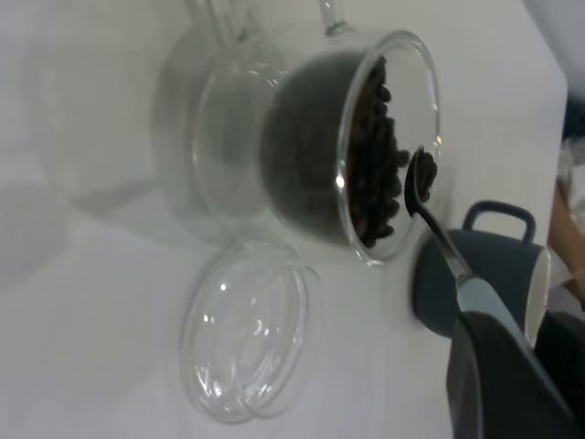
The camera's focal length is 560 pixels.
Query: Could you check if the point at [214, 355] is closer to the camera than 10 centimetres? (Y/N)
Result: N
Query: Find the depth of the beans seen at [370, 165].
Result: roughly 21.0 centimetres
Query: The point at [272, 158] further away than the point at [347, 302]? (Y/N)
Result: N
